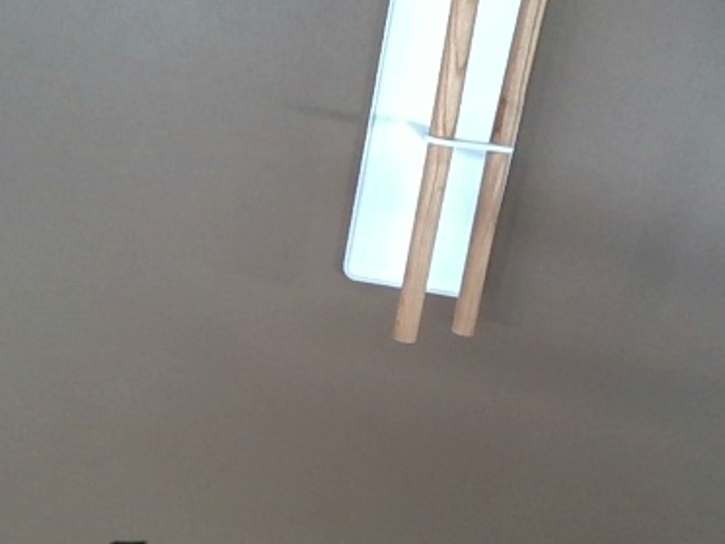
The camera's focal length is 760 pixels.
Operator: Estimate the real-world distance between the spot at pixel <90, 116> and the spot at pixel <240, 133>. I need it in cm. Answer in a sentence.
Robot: A straight line from the spot at pixel <90, 116> to the spot at pixel <240, 133> would be 10.3 cm long.
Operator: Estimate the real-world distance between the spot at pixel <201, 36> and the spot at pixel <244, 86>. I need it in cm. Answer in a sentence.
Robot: A straight line from the spot at pixel <201, 36> to the spot at pixel <244, 86> would be 4.3 cm long.
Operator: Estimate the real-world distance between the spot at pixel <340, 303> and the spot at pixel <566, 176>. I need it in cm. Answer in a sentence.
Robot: A straight line from the spot at pixel <340, 303> to the spot at pixel <566, 176> would be 19.6 cm long.
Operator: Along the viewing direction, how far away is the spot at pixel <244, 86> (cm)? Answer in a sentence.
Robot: Seen from the camera, the spot at pixel <244, 86> lies at a depth of 54.3 cm.
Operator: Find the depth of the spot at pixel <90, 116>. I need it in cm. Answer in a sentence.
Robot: From where the picture was taken, the spot at pixel <90, 116> is about 54.7 cm away.
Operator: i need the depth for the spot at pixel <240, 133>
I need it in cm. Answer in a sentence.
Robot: From the viewpoint of this photo, the spot at pixel <240, 133> is 55.1 cm away.
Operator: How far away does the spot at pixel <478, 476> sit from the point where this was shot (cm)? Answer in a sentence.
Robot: From where the picture was taken, the spot at pixel <478, 476> is about 62.4 cm away.
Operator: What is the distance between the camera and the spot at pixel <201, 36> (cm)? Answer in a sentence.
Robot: The spot at pixel <201, 36> has a depth from the camera of 53.4 cm.
